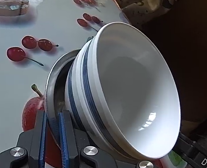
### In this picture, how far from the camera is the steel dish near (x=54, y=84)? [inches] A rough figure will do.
About 5 inches.

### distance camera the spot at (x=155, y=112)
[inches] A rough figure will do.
About 7 inches.

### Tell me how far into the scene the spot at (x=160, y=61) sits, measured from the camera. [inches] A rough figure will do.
About 7 inches.

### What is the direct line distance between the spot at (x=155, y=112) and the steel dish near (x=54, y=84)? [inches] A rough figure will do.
About 4 inches.

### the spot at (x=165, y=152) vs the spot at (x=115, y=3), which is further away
The spot at (x=115, y=3).

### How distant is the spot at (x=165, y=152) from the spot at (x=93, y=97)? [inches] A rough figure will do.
About 3 inches.

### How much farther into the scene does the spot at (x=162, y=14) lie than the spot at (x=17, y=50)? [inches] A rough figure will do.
About 19 inches.

